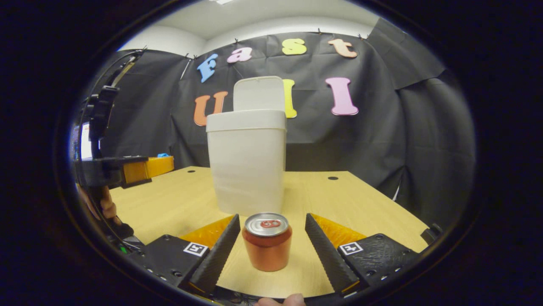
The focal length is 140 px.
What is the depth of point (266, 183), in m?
0.317
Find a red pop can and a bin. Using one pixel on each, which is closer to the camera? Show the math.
Red pop can: at (267, 242), depth: about 13.2 cm
Bin: at (246, 161), depth: about 30.5 cm
Compare the depths: 13.2 < 30.5
Closer to the camera: red pop can
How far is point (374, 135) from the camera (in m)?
0.635
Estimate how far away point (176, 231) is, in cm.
21.7
